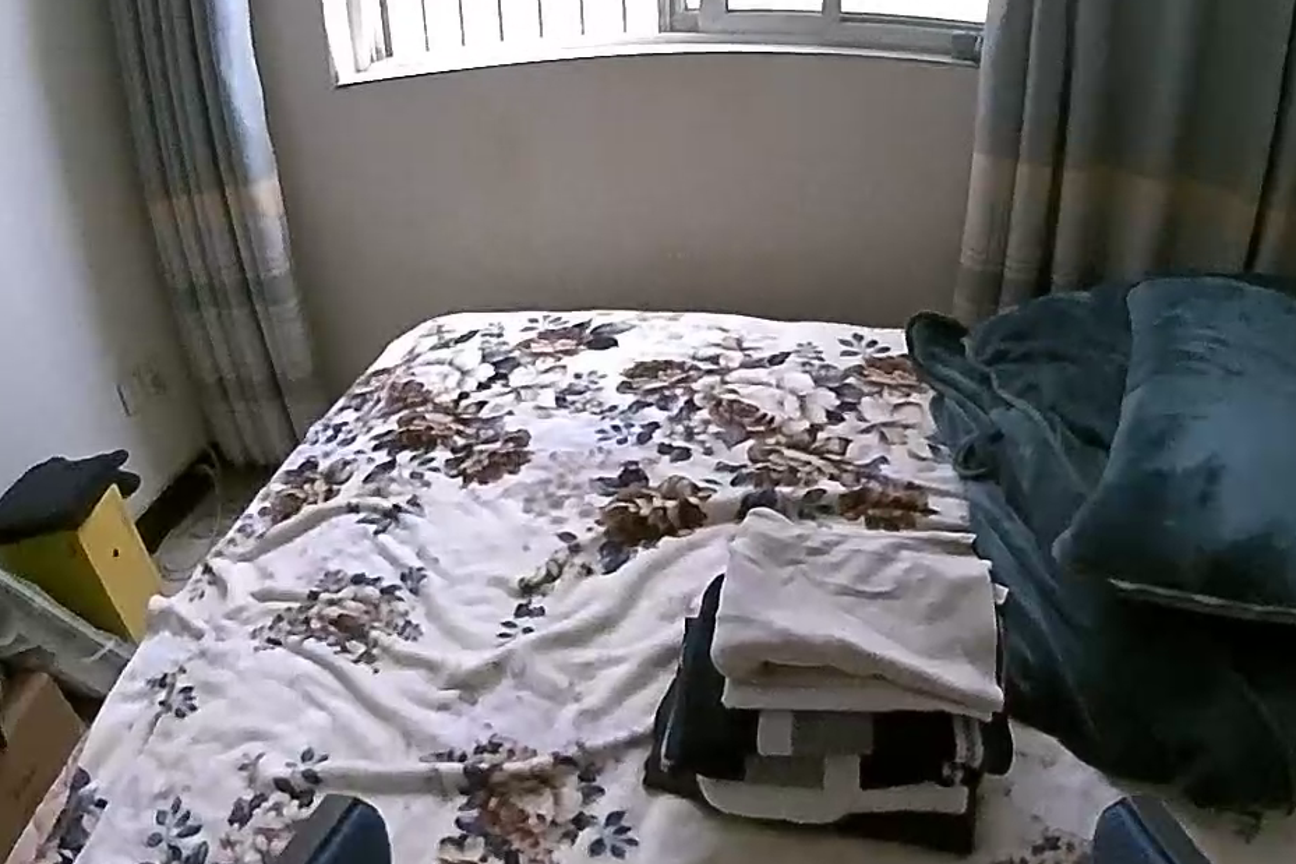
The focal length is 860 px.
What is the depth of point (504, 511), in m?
1.108
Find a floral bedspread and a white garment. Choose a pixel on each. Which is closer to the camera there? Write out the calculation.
Floral bedspread: pixel (505, 607), depth ≈ 95.9 cm
White garment: pixel (860, 619), depth ≈ 70.3 cm
Comparison: 70.3 < 95.9
Answer: white garment
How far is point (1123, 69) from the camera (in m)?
1.250
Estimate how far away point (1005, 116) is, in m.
1.336
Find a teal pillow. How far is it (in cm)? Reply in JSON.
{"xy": [1245, 468], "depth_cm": 76.1}
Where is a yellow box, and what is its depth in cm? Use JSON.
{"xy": [85, 559], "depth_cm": 131.1}
